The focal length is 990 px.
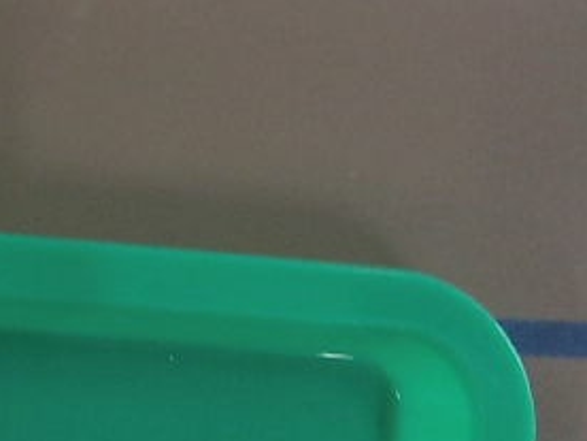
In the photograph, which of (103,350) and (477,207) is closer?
(103,350)

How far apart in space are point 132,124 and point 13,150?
0.106 ft

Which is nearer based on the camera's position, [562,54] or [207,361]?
[207,361]

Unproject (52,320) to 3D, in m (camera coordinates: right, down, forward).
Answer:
(-0.061, 0.026, 0.247)

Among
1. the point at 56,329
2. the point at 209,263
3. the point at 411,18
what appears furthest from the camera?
the point at 411,18

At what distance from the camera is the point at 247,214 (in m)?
0.266

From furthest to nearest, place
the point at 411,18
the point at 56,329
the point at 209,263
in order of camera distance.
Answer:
the point at 411,18
the point at 56,329
the point at 209,263

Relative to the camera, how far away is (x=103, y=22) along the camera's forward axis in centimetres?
25.7

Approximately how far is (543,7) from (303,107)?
0.241 ft

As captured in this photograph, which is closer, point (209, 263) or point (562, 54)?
point (209, 263)

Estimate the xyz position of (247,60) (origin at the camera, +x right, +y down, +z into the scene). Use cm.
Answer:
(-1.2, -4.3, 26.6)

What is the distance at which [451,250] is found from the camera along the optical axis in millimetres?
278

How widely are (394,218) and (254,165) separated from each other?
0.134 feet

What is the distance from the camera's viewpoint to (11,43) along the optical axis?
0.827ft

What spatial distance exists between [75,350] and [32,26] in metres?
0.086

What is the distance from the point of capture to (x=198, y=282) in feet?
0.754

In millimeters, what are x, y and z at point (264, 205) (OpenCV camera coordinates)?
(-8, -4, 267)

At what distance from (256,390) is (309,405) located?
0.015 meters

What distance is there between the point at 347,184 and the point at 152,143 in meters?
0.054

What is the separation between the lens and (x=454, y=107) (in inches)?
10.94

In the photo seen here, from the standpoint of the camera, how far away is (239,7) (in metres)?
0.265

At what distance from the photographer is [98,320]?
0.247 m

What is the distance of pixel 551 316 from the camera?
0.283 m
